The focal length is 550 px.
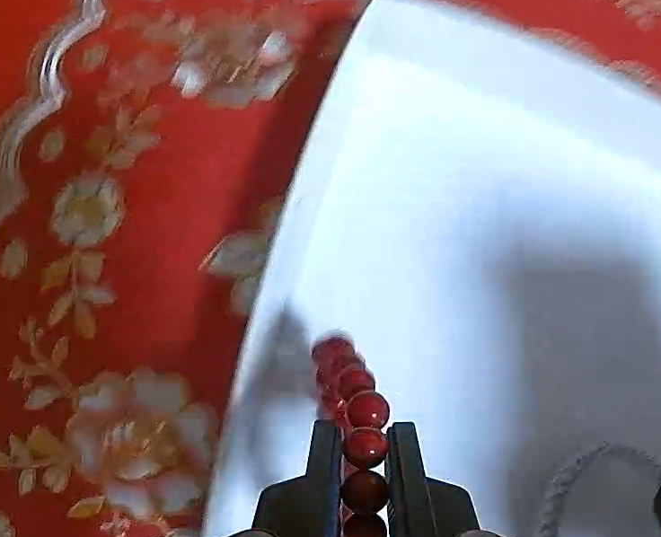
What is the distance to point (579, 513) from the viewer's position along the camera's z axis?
0.540 feet

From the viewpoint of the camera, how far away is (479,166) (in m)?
0.207

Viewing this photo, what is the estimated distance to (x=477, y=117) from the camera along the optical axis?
0.216 meters

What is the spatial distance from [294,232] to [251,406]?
2.03 inches

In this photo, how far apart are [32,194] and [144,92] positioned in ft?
0.188

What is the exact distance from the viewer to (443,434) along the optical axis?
0.169 metres

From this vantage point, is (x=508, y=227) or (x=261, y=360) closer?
(x=261, y=360)

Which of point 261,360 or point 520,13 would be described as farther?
point 520,13

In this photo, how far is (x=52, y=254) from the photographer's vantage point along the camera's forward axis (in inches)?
6.79

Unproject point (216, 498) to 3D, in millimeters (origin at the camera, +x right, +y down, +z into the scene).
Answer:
(-28, 55, 124)

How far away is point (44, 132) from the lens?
0.615 feet

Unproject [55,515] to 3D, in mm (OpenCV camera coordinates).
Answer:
(-87, 75, 144)

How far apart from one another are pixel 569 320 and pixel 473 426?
57 mm

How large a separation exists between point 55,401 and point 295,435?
0.255ft

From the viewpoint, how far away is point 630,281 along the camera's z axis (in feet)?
0.661

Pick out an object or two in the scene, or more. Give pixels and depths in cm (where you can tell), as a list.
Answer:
- red cloth (26, 226): 17.4 cm
- white box (583, 190): 21.3 cm
- red bead bracelet (356, 433)

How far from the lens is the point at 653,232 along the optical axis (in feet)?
0.698

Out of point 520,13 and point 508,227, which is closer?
point 508,227
